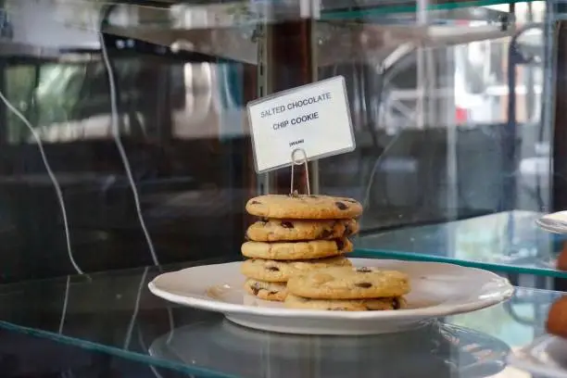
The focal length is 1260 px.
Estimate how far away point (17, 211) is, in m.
1.146
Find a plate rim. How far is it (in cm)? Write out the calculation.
Pixel: (359, 316)
Edges: (150, 291), (511, 294)
Size in pixels = √((511 − 150)² + (294 − 291)²) = 361 px
Real size ≈ 25.4 cm
Distance from the camera = focal length × real size ÷ size in pixels = 1260 × 25.4 ÷ 361 = 88.7 cm
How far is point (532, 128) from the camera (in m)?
1.365
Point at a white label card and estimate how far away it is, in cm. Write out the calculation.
Pixel: (301, 124)
Edges: (252, 142), (348, 107)
Size in pixels = √((348 − 252)² + (142 − 107)²) = 102 px
Real size ≈ 8.4 cm
Distance from the camera = focal length × real size ÷ size in pixels = 1260 × 8.4 ÷ 102 = 103.8 cm
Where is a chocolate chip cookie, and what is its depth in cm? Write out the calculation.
Pixel: (348, 283)
Edges: (287, 284), (409, 283)
Size in pixels = √((409 − 287)² + (284 − 283)²) = 122 px
Real size ≈ 8.5 cm
Distance from the camera = focal length × real size ÷ size in pixels = 1260 × 8.5 ÷ 122 = 87.8 cm
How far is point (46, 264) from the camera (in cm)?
116.9
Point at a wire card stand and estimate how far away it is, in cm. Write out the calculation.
Pixel: (307, 170)
Edges: (298, 195), (299, 148)
Size in pixels = √((299 − 298)² + (195 − 148)²) = 47 px
Real size ≈ 3.8 cm
Distance from the camera = focal length × real size ÷ size in pixels = 1260 × 3.8 ÷ 47 = 101.9 cm
